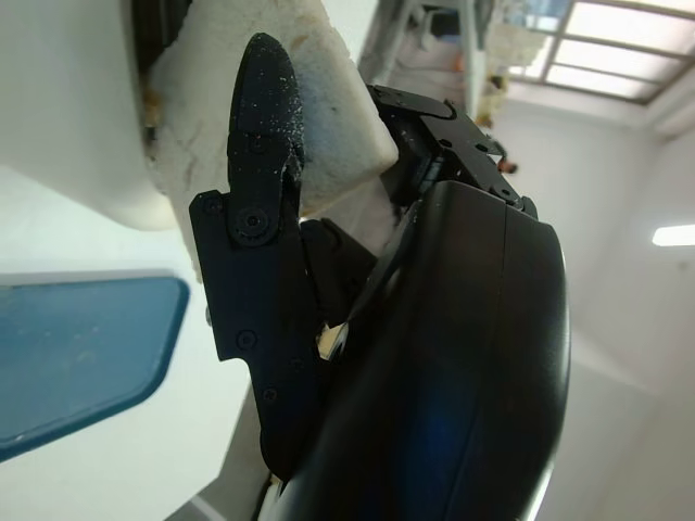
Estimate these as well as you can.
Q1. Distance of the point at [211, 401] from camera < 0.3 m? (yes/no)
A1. no

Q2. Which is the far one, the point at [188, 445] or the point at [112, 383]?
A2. the point at [188, 445]

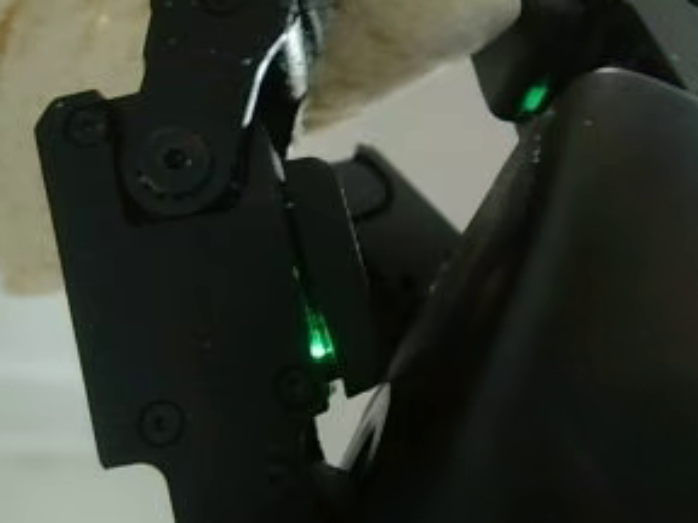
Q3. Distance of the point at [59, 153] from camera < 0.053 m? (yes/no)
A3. no

